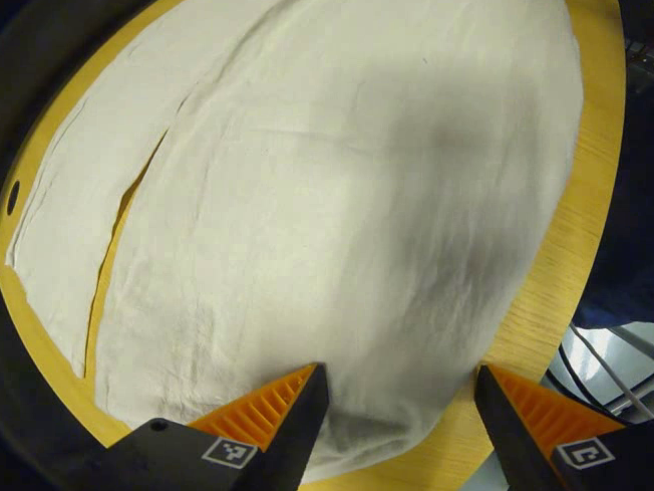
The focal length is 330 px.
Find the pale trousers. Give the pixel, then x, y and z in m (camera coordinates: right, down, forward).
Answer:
(326,177), at (-0.001, -0.037, 0.151)

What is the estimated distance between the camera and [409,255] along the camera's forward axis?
0.138 meters

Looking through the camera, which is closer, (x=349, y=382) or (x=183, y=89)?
(x=349, y=382)

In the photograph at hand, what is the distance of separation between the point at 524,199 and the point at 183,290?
0.597 ft

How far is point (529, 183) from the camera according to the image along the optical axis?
12.9 centimetres

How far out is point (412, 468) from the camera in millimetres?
136

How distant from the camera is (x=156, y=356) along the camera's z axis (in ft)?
0.525

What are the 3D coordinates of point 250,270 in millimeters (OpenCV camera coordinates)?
(-38, 14, 155)

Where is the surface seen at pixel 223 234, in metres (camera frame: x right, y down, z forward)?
(-0.054, -0.006, 0.160)

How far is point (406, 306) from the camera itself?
136 mm

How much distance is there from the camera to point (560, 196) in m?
0.130

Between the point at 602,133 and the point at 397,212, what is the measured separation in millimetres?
143

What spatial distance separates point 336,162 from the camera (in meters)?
0.150

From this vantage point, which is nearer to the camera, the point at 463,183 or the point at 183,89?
the point at 463,183

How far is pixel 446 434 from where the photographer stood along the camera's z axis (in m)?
0.133

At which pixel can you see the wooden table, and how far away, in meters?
(595, 177), 0.129 meters

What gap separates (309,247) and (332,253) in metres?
0.011

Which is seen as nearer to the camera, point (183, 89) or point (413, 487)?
point (413, 487)

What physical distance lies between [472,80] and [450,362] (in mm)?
170
